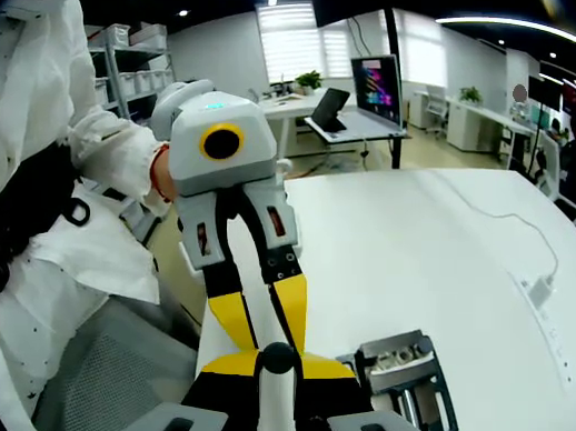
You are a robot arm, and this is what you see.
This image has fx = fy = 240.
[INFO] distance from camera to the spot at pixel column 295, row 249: 6.4 inches
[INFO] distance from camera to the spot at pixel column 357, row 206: 20.7 inches
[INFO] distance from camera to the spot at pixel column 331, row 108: 28.0 inches
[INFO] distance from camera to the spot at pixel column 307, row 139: 130.5 inches
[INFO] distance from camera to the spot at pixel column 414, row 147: 111.9 inches
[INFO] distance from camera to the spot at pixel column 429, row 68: 128.8 inches
